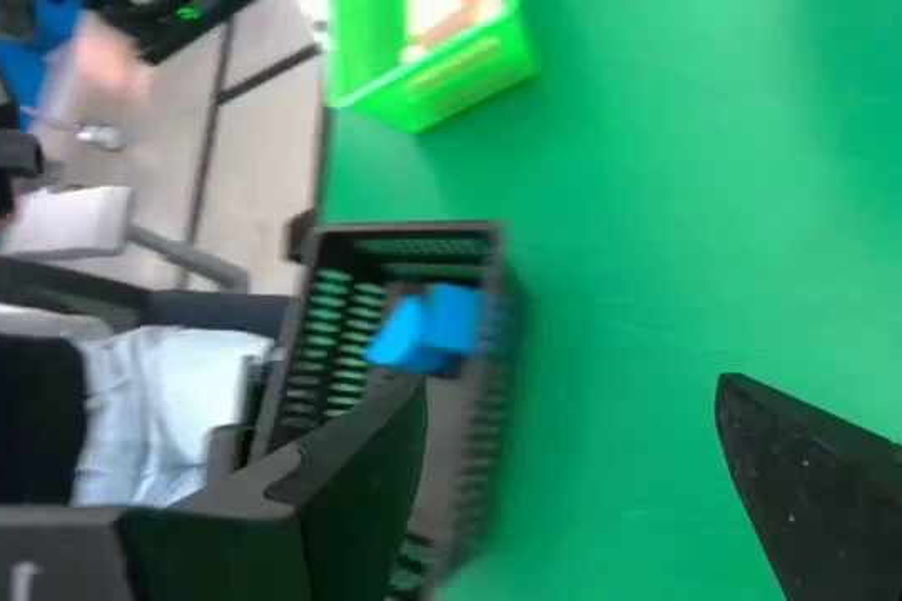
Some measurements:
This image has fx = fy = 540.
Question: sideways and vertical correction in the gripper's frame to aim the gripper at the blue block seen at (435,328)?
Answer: left: 49 millimeters / down: 43 millimeters

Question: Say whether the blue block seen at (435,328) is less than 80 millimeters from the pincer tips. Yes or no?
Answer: no

